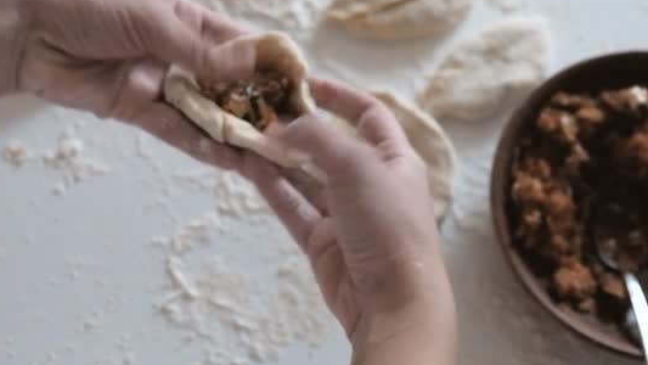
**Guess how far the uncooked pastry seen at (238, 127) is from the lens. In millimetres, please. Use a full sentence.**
The camera is separated from the uncooked pastry seen at (238, 127) by 718 mm.

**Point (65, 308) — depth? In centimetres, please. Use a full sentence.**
Point (65, 308) appears at a camera distance of 80.8 cm.

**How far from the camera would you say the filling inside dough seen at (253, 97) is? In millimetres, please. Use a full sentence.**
Seen from the camera, the filling inside dough seen at (253, 97) lies at a depth of 730 mm.

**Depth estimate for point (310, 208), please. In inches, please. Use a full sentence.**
The distance between the lens and point (310, 208) is 29.3 in.

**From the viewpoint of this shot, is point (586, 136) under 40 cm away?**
Nope.

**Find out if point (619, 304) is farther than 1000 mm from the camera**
Nope.

